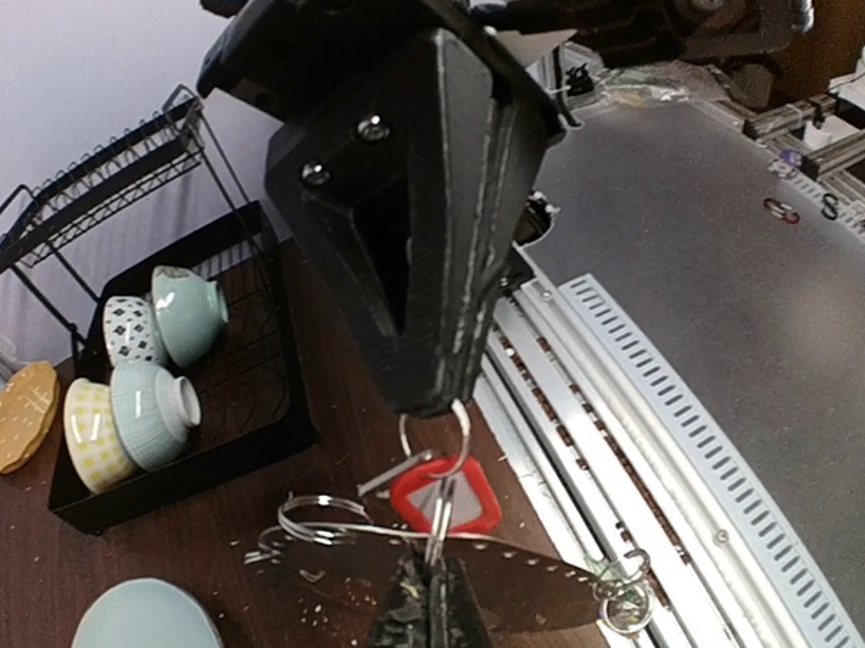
### Work out how far the black dish rack located at (249, 378) is from the camera's viewpoint. In cm, please.
48.9 cm.

### Work out how far the yellowish bowl located at (102, 464) is from the camera's viewpoint. In cm, please.
36.4 cm.

### Work out how far the plate located at (144, 618) is from the camera's viewpoint. In cm, please.
32.4 cm.

### Using the camera on my hand, how far up or down is the plate located at (144, 618) from where I point, in cm?
Down: 28.2 cm.

